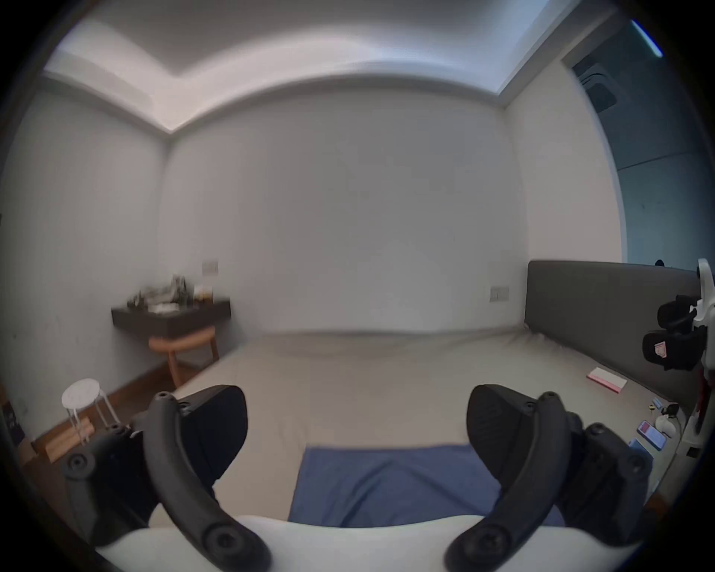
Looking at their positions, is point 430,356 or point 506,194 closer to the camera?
point 430,356

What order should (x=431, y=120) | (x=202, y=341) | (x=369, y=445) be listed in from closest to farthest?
(x=369, y=445) → (x=202, y=341) → (x=431, y=120)

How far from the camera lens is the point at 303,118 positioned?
4.100 ft

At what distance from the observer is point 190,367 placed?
1284 millimetres

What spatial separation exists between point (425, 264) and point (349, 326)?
0.650 m

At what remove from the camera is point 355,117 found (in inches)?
48.69

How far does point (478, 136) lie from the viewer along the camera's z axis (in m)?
1.204

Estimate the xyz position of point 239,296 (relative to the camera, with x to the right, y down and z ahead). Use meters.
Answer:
(-0.880, 0.070, 1.417)

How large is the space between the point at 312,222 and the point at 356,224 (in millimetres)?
291

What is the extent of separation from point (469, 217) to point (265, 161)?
5.013ft

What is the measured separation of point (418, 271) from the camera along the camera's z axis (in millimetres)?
1345

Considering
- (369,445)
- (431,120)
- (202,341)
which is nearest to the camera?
(369,445)

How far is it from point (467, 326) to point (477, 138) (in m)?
1.454

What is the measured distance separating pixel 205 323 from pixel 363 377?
1062 mm

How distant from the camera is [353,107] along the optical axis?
1225mm

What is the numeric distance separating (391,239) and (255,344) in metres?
1.094

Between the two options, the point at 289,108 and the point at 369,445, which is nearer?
the point at 369,445

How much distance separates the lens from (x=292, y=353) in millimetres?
1098

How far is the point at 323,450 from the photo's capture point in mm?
454

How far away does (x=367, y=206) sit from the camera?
131.6 centimetres

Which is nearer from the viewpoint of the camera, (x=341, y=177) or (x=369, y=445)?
(x=369, y=445)

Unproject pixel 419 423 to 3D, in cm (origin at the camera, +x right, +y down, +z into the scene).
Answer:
(18.9, 42.4, 54.8)

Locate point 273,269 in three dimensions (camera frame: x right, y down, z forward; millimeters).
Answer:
(-581, -123, 1387)
